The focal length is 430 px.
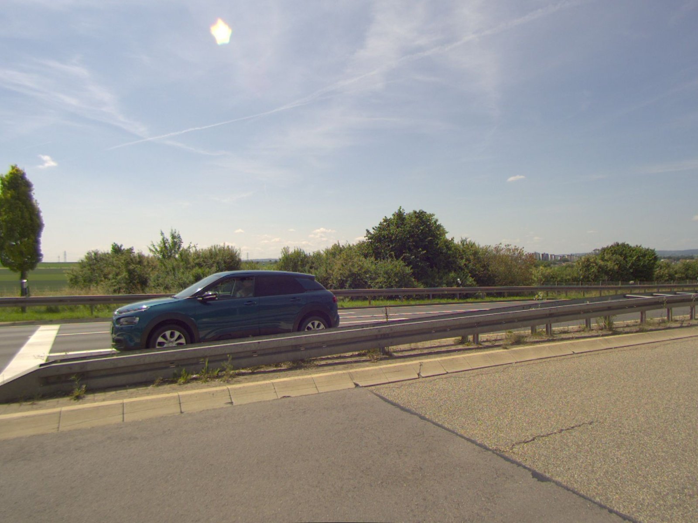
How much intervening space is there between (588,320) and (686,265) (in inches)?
2342

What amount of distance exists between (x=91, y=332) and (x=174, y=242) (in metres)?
19.1

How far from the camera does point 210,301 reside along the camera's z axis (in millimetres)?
7229

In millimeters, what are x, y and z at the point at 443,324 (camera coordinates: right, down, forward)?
(1571, 1022, 7195)

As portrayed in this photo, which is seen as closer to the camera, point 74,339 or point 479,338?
point 479,338

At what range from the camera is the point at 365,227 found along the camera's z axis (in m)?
28.2

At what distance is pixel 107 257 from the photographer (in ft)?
83.2

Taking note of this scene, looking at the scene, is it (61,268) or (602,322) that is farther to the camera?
(61,268)

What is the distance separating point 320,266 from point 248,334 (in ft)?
70.1

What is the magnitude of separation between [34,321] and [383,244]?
18.3 meters

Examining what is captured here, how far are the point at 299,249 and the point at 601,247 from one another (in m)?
45.3

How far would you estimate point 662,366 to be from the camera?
6.46m

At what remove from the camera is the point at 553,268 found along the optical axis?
2048 inches

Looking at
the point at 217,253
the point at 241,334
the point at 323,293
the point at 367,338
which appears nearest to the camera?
the point at 241,334

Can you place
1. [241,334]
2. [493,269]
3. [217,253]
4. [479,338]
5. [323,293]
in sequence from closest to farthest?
[241,334]
[479,338]
[323,293]
[217,253]
[493,269]

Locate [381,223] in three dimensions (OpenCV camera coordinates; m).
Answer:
(2.06, -2.37, 27.81)

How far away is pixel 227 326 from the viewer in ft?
24.1

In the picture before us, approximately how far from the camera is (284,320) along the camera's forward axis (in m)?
7.92

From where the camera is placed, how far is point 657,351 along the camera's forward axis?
24.8 feet

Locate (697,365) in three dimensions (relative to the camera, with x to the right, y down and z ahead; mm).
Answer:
(5351, 1530, 6633)

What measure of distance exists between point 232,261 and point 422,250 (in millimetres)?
11748

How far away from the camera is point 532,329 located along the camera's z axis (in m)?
8.48

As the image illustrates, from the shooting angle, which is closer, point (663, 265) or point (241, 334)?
point (241, 334)
